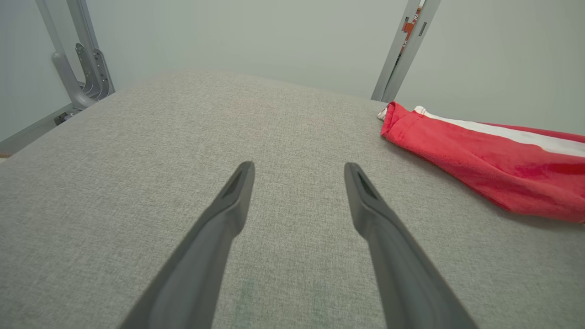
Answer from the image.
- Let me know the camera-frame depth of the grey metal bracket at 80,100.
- 0.733 metres
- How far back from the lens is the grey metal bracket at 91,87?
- 0.805 metres
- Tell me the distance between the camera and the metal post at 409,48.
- 0.637 metres
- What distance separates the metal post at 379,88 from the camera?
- 0.719 metres
